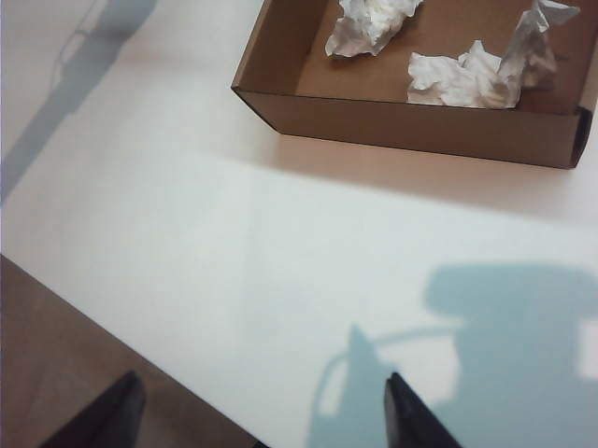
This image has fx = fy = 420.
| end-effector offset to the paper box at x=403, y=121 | right by 2.4 inches, up by 0.1 inches, forward by 7.0 inches |
